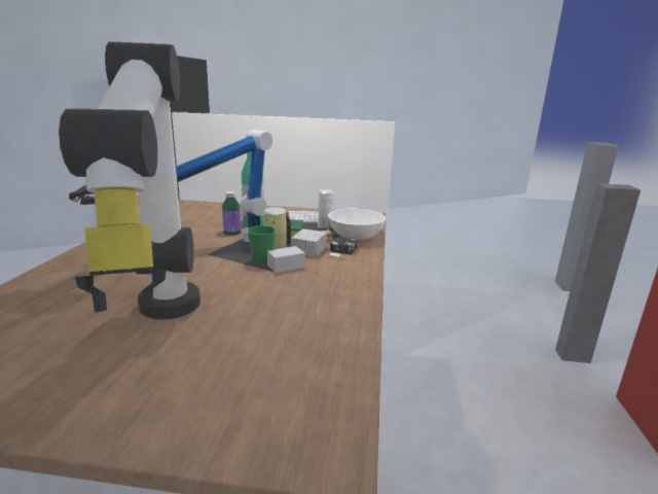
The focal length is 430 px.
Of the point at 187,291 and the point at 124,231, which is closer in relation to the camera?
the point at 124,231

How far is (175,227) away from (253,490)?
53.4 centimetres

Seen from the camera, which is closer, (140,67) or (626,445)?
(140,67)

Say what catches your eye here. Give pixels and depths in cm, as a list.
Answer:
- can (278, 223): 125.8 cm
- bowl (356, 218): 151.1 cm
- box (309, 242): 125.3 cm

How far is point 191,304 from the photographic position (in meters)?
0.931

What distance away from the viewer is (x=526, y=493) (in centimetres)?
149.3

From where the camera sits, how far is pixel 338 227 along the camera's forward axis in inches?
53.85

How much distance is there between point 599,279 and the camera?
2.063 meters

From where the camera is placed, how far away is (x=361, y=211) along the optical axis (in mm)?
1509

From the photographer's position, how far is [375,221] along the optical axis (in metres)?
1.478

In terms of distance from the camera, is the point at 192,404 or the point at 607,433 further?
the point at 607,433

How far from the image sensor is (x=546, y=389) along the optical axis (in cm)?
201.8

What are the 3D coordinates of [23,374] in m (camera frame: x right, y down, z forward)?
(-0.517, 0.215, 0.730)

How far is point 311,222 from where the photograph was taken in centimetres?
154.7

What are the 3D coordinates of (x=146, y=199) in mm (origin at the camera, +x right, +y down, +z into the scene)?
(-357, -93, 843)

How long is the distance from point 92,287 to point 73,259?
2.151 ft

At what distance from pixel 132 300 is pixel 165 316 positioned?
0.137m

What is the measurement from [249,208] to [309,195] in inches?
22.72
